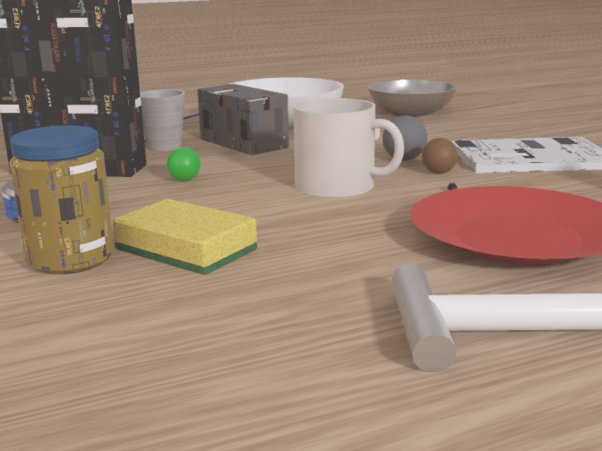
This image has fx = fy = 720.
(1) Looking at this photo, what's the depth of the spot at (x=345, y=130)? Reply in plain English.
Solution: The depth of the spot at (x=345, y=130) is 30.2 inches.
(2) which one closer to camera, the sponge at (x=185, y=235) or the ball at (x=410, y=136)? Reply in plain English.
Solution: Between the sponge at (x=185, y=235) and the ball at (x=410, y=136), the one closer to the camera is the sponge.
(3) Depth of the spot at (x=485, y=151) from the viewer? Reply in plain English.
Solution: Along the camera's viewing axis, the spot at (x=485, y=151) is 36.2 inches out.
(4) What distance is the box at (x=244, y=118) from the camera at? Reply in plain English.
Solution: Along the camera's viewing axis, the box at (x=244, y=118) is 37.9 inches out.
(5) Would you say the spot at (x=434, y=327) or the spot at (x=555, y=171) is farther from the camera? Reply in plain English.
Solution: Of the pair the spot at (x=434, y=327) and the spot at (x=555, y=171), the one farther out is the spot at (x=555, y=171).
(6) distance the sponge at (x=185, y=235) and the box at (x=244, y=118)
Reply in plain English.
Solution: The distance from the sponge at (x=185, y=235) to the box at (x=244, y=118) is 15.4 inches.
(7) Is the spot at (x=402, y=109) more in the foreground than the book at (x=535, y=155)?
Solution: No
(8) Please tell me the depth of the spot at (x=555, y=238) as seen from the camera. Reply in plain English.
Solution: The spot at (x=555, y=238) has a depth from the camera of 25.8 inches.
